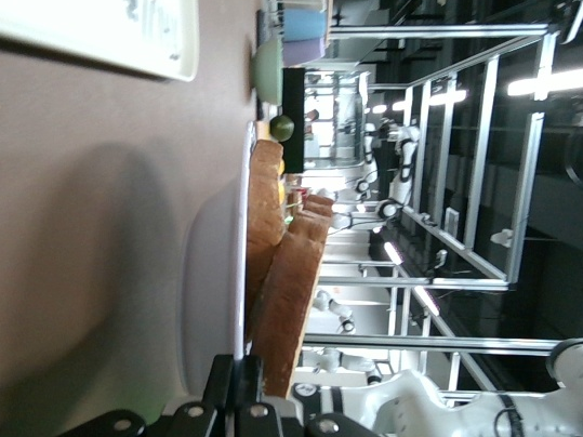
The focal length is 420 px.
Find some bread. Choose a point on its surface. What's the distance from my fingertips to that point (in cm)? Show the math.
Where the fingertips would meet: at (236, 393), depth ≈ 16.4 cm
Bread: at (279, 316), depth ≈ 17.4 cm
Ahead = object depth - fingertip depth = 17.4 - 16.4 = 1.0 cm
Right of the fingertips ≈ 1.7 cm
Down from the fingertips ≈ -2.9 cm
Distance = √(ahead² + right² + down²) = √(1.0² + 1.7² + (-2.9)²) = 3.5 cm
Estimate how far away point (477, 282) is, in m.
2.007
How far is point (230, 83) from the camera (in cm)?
59.0
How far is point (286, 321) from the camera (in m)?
0.173
